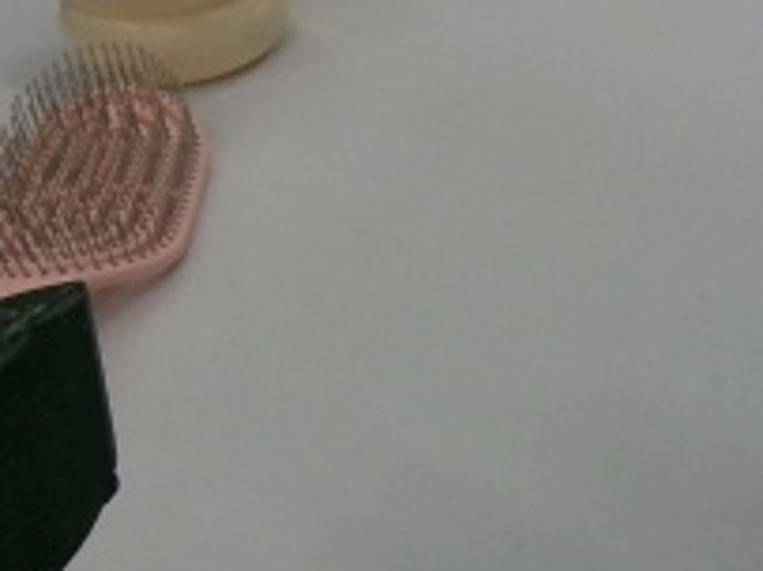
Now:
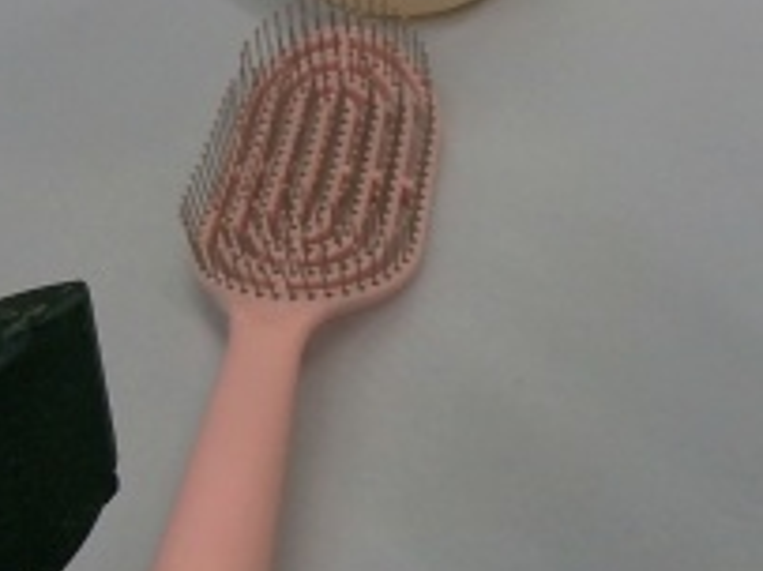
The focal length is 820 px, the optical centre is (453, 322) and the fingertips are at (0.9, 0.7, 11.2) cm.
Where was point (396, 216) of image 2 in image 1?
[158, 216]
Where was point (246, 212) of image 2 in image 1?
[13, 228]
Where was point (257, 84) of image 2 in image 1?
[27, 130]
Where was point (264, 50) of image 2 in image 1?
[35, 101]
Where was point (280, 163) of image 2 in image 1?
[47, 190]
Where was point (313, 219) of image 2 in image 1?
[75, 224]
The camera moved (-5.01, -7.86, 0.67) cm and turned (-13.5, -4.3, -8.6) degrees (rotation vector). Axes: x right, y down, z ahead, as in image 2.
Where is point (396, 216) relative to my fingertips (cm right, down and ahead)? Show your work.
In image 1: (158, 216)
Lens distortion: small
Corrected for the turn = (158, 216) rotated by (13.5, 4.3, 8.6) degrees = (243, -26)
Parallax in y = -26 - 216 = -242 px
Pixels from centre = -26 - 322 = -348 px
Depth = (focal length · move down - pixels from centre · move ahead) / parallax = (820 · (-7.86) - (-348) · 0.67) / (-242) = (-6445.2 - (-233.16)) / (-242) = -6212.04 / (-242) = 25.7 cm
Right of the camera = (x - centre x) · depth / focal length = (396 - 453) · 25.7 / 820 = -1.8 cm
Down from the camera = (y - centre y) · depth / focal length = (216 - 322) · 25.7 / 820 = -3.3 cm
From the fingertips = (right, down, depth) - fingertips = (-1.8, -3.3, 25.7) - (0.9, 0.7, 11.2) = (-2.7, -4.0, 14.5) cm
If I closed now, would that point be between the fingertips? no
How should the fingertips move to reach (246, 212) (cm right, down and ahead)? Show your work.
In image 1: (13, 228)
Lens distortion: small
Corrected for the turn = (13, 228) rotated by (13.5, 4.3, 8.6) degrees = (98, -33)
Parallax in y = -33 - 212 = -245 px
Pixels from centre = -33 - 322 = -355 px
Depth = (focal length · move down - pixels from centre · move ahead) / parallax = (820 · (-7.86) - (-355) · 0.67) / (-245) = (-6445.2 - (-237.85)) / (-245) = -6207.35 / (-245) = 25.3 cm
Right of the camera = (x - centre x) · depth / focal length = (246 - 453) · 25.3 / 820 = -6.4 cm
Down from the camera = (y - centre y) · depth / focal length = (212 - 322) · 25.3 / 820 = -3.4 cm
From the fingertips = (right, down, depth) - fingertips = (-6.4, -3.4, 25.3) - (0.9, 0.7, 11.2) = (-7.3, -4.1, 14.1) cm
If I closed now, would that point be between the fingertips? no
